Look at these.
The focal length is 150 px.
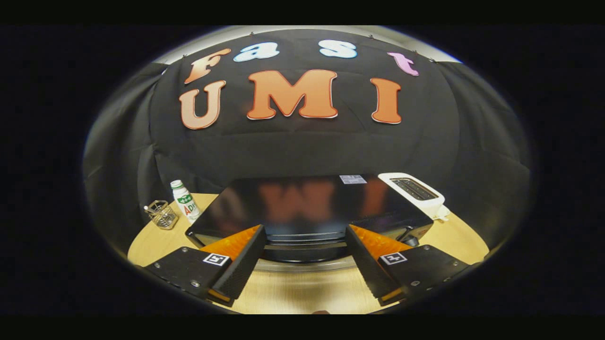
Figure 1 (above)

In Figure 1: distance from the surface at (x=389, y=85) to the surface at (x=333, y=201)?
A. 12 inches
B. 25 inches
B
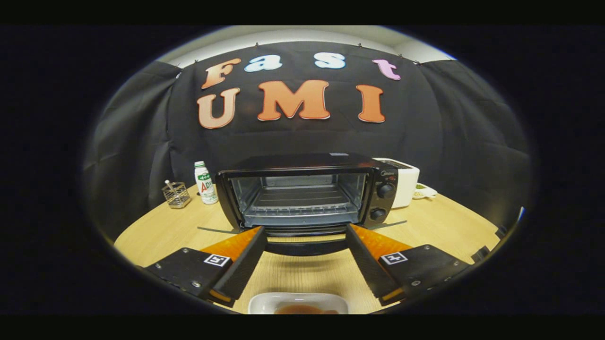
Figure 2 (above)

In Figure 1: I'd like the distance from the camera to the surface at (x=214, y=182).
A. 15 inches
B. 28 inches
B
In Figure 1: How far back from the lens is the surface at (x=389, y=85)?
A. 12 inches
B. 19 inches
B
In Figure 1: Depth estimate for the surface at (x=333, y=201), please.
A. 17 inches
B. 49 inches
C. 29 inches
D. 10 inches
D
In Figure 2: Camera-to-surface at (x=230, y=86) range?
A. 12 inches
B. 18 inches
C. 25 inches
C
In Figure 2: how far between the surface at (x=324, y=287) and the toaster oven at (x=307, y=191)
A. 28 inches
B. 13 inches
B
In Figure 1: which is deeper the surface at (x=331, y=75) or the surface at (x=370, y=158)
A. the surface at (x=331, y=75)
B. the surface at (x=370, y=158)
B
